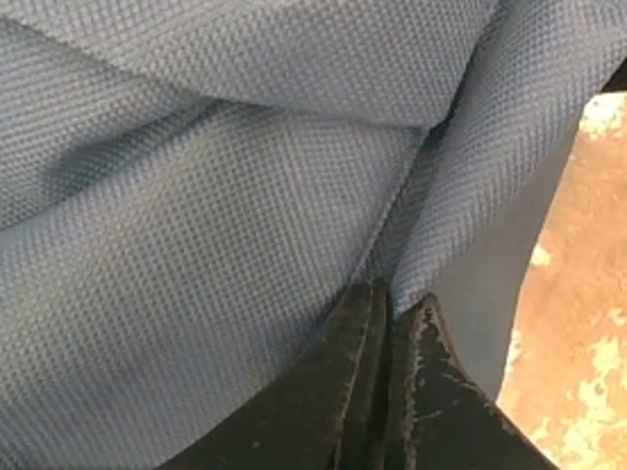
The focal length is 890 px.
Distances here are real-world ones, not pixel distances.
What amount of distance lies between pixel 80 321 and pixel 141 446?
2.3cm

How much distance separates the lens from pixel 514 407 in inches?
10.39

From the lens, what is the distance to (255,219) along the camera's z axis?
0.444ft

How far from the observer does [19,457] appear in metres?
0.134

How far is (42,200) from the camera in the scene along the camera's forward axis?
139 mm

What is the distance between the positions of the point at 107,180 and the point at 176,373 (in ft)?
0.101

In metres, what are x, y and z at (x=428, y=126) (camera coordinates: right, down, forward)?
(0.018, -0.017, 0.136)

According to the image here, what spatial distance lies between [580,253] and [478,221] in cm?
13.6

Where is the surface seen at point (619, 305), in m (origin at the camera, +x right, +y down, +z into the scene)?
(0.091, 0.021, 0.256)

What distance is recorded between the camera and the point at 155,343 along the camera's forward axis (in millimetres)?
137

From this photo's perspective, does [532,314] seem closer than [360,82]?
No

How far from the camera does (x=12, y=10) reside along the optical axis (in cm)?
12.2

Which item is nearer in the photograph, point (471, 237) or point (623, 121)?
point (471, 237)

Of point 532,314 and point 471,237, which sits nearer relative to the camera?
point 471,237

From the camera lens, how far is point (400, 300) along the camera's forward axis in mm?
133

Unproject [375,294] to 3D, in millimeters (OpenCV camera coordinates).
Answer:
(10, 9, 140)

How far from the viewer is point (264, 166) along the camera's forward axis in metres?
0.134

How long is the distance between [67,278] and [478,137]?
0.201 ft

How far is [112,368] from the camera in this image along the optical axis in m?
0.135

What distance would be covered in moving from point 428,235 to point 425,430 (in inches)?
1.83

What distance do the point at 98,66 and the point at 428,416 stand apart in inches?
2.72
